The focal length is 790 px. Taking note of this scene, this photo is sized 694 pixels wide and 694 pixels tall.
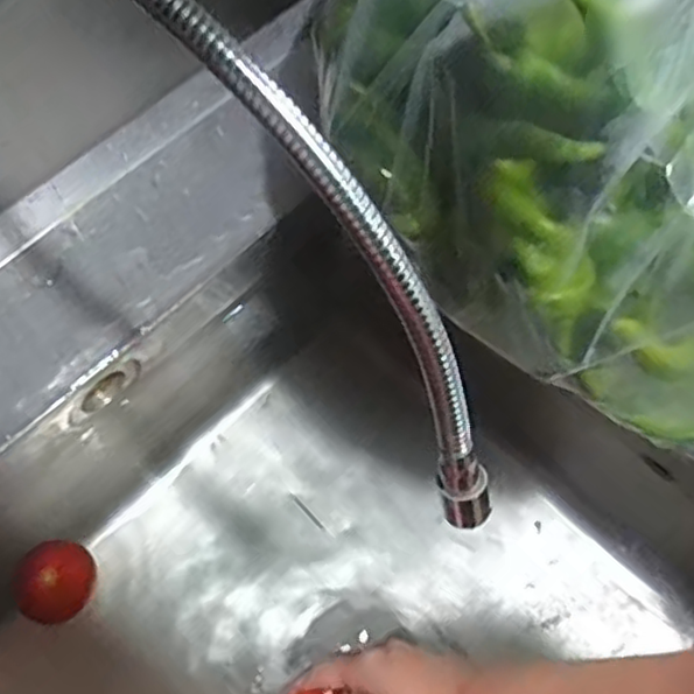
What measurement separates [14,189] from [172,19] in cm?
33.7

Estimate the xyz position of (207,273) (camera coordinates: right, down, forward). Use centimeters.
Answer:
(-10.2, -5.3, 57.2)

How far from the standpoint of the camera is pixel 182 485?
71.7 centimetres

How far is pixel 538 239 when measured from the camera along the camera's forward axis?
1.315ft

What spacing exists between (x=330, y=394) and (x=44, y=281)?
0.983 ft

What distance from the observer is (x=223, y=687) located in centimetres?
64.2

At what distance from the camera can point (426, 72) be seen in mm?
415

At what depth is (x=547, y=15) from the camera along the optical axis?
0.396 m

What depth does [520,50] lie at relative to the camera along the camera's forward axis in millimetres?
399

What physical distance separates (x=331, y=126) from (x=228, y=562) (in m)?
0.394

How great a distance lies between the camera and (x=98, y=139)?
0.590 metres

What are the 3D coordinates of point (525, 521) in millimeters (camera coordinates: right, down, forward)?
(159, 157, 714)

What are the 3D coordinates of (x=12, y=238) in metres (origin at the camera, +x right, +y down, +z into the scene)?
(-0.237, -0.077, 0.550)

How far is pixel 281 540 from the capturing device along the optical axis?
70.2cm

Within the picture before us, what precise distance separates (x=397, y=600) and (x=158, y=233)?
14.28 inches

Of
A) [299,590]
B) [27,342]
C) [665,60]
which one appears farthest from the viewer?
[299,590]

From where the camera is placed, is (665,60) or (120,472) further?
(120,472)

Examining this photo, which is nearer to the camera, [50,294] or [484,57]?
[484,57]

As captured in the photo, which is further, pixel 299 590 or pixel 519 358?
pixel 299 590

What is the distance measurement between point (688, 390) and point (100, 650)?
1.622 ft

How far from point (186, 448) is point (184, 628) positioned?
0.159 m

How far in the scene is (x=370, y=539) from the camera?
701 mm

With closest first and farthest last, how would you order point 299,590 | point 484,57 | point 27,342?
point 484,57
point 27,342
point 299,590
